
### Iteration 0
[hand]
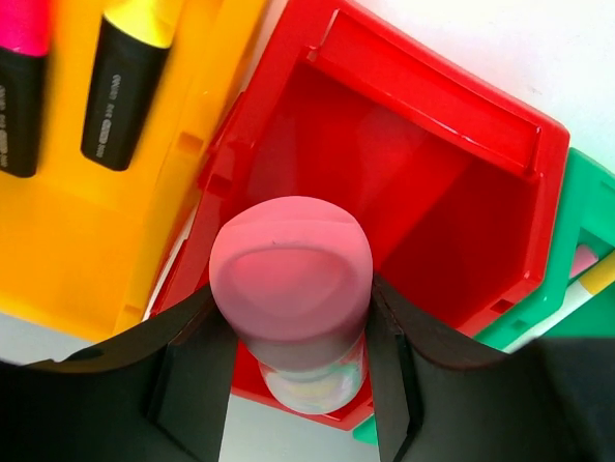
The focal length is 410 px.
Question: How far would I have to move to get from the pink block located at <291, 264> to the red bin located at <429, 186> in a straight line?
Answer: Around 125 millimetres


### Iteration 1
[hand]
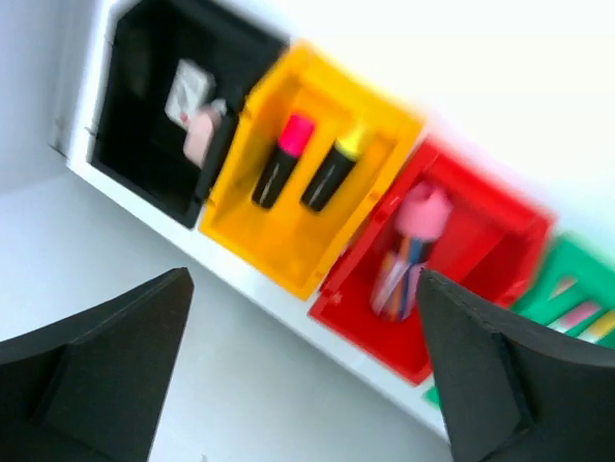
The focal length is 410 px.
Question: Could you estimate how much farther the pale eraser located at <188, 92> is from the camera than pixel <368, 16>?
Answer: Around 64 millimetres

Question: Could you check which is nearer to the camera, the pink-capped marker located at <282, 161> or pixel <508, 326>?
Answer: Pixel <508, 326>

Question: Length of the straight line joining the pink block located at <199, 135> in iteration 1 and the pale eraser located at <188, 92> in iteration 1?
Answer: Around 46 millimetres

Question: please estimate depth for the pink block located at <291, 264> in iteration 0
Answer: Around 109 millimetres

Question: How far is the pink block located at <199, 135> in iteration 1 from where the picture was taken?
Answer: Around 371 millimetres

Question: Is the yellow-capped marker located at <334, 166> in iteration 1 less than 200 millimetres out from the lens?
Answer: No

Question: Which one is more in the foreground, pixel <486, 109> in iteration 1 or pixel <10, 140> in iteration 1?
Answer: Pixel <486, 109> in iteration 1

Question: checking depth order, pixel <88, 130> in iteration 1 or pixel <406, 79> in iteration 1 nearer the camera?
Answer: Pixel <406, 79> in iteration 1

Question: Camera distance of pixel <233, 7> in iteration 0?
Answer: Around 115 millimetres

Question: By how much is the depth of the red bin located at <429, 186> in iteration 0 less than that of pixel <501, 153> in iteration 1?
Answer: 117 millimetres

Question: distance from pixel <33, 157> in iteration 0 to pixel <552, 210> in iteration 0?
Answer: Around 242 millimetres

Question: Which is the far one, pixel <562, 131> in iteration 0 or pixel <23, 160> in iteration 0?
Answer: Pixel <23, 160> in iteration 0

